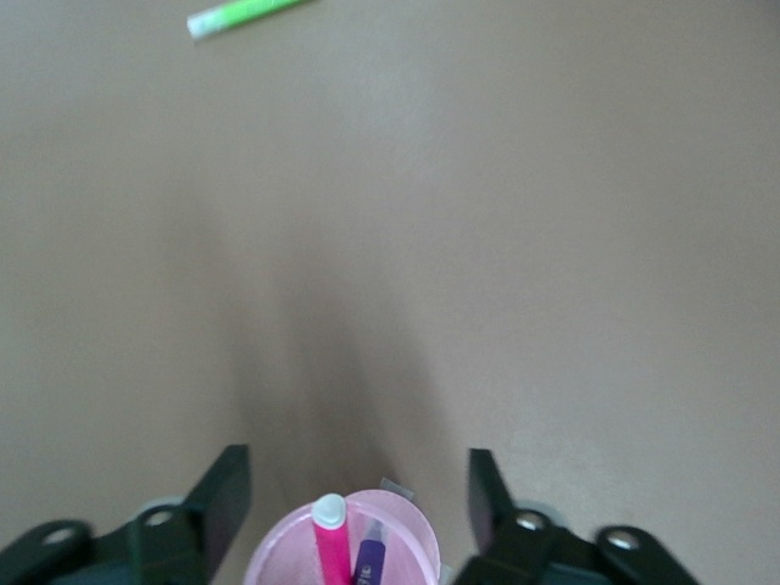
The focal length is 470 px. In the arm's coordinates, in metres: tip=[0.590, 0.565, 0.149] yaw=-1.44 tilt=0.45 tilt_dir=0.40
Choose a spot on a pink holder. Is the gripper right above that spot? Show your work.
Pink holder: at (285, 560)
Going straight down, the gripper lands at: (405, 457)
Offset right in the picture: about -0.047 m
Offset up in the picture: about -0.042 m
Picture right, in the arm's axes = (cos(yaw), sin(yaw)) = (cos(-1.44), sin(-1.44)) = (0.130, -0.991)
Picture up, in the arm's axes = (-sin(yaw), cos(yaw)) = (0.991, 0.130)
Move = offset right * picture right + offset up * picture up = -0.047 * (0.130, -0.991) + (-0.042) * (0.991, 0.130) = (-0.048, 0.041) m
Target = tip + move = (0.590, 0.565) + (-0.048, 0.041) = (0.542, 0.606) m
Length of the move = sqrt((-0.048)^2 + 0.041^2) = 0.063 m
Lined up (within 0.02 m)? 0.063 >= 0.02, so no
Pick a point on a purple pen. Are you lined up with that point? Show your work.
Purple pen: at (369, 563)
Going straight down, the gripper lands at: (405, 457)
Offset right in the picture: about -0.008 m
Offset up in the picture: about -0.042 m
Picture right, in the arm's axes = (cos(yaw), sin(yaw)) = (cos(-1.44), sin(-1.44)) = (0.130, -0.991)
Picture up, in the arm's axes = (-sin(yaw), cos(yaw)) = (0.991, 0.130)
Move = offset right * picture right + offset up * picture up = -0.008 * (0.130, -0.991) + (-0.042) * (0.991, 0.130) = (-0.043, 0.002) m
Target = tip + move = (0.590, 0.565) + (-0.043, 0.002) = (0.547, 0.567) m
Length of the move = sqrt((-0.043)^2 + 0.002^2) = 0.043 m
Lined up (within 0.02 m)? 0.043 >= 0.02, so no
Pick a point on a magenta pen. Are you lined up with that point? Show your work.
Magenta pen: at (329, 511)
Going straight down, the gripper lands at: (405, 457)
Offset right in the picture: about -0.013 m
Offset up in the picture: about -0.015 m
Picture right, in the arm's axes = (cos(yaw), sin(yaw)) = (cos(-1.44), sin(-1.44)) = (0.130, -0.991)
Picture up, in the arm's axes = (-sin(yaw), cos(yaw)) = (0.991, 0.130)
Move = offset right * picture right + offset up * picture up = -0.013 * (0.130, -0.991) + (-0.015) * (0.991, 0.130) = (-0.017, 0.011) m
Target = tip + move = (0.590, 0.565) + (-0.017, 0.011) = (0.573, 0.576) m
Length of the move = sqrt((-0.017)^2 + 0.011^2) = 0.02025 m
Lined up (within 0.02 m)? 0.02025 >= 0.02, so no
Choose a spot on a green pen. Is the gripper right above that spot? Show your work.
Green pen: at (226, 21)
Going straight down, the gripper lands at: (405, 457)
Offset right in the picture: about -0.158 m
Offset up in the picture: about 0.382 m
Picture right, in the arm's axes = (cos(yaw), sin(yaw)) = (cos(-1.44), sin(-1.44)) = (0.130, -0.991)
Picture up, in the arm's axes = (-sin(yaw), cos(yaw)) = (0.991, 0.130)
Move = offset right * picture right + offset up * picture up = -0.158 * (0.130, -0.991) + 0.382 * (0.991, 0.130) = (0.358, 0.206) m
Target = tip + move = (0.590, 0.565) + (0.358, 0.206) = (0.948, 0.771) m
Length of the move = sqrt(0.358^2 + 0.206^2) = 0.413 m
Lined up (within 0.02 m)? 0.413 >= 0.02, so no
